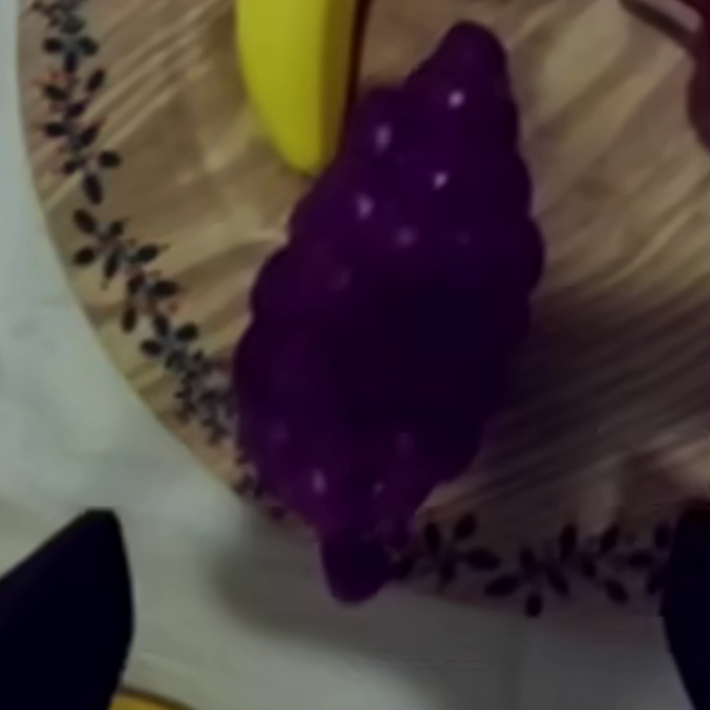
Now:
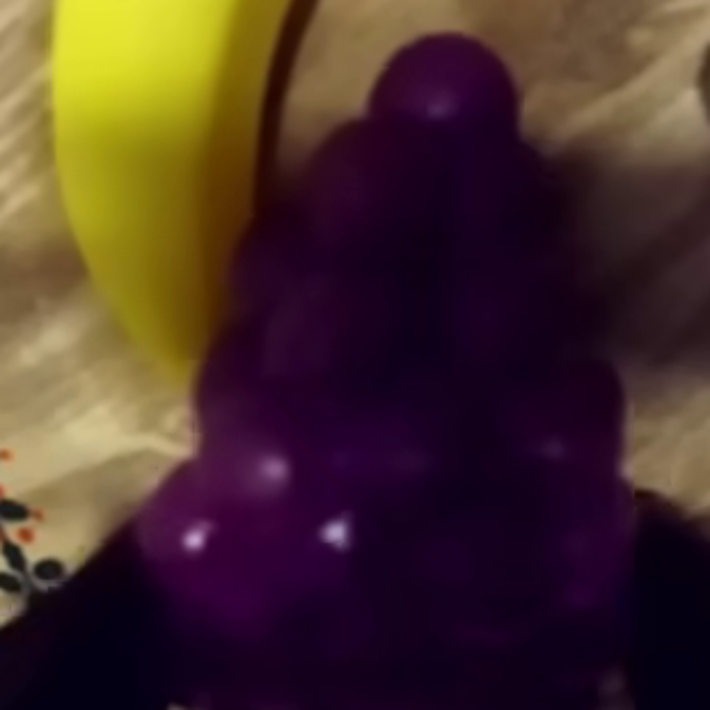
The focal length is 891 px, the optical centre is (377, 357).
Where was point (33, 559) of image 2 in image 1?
[175, 326]
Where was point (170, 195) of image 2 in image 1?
[299, 36]
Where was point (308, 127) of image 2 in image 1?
[380, 23]
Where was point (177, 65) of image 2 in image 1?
out of view
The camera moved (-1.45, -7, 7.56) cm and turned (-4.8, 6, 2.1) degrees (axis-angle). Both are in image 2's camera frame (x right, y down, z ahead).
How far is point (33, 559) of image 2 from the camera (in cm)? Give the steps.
Match in image 1: (175, 326)
Lens distortion: too large to triangulate
Depth by eye ~ 17.2 cm
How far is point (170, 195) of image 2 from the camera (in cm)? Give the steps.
Match in image 1: (299, 36)
Lens distortion: too large to triangulate
Depth by eye ~ 11.5 cm
